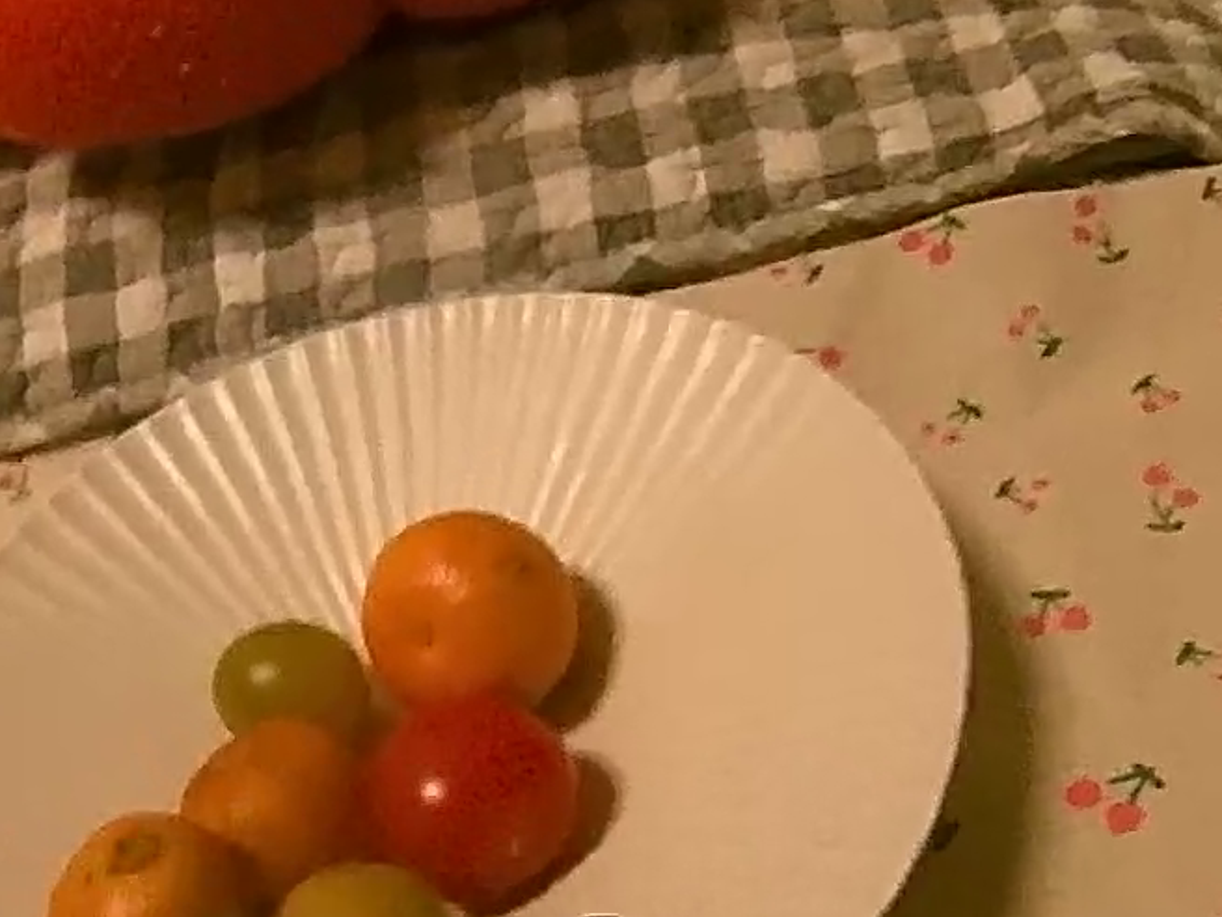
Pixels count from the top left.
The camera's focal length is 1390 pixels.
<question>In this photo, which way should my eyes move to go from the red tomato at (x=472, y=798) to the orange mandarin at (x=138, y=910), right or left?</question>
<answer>left</answer>
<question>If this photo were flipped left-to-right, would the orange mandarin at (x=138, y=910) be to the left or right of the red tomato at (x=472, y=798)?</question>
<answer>right</answer>
